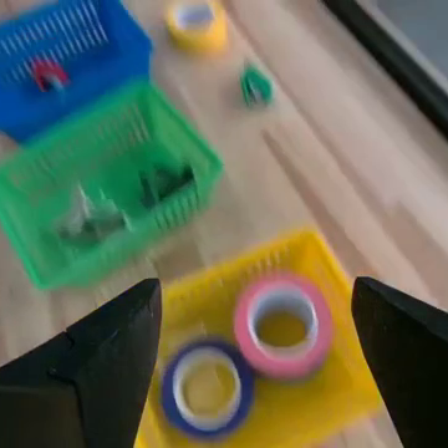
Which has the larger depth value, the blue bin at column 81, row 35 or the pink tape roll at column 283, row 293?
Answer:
The blue bin
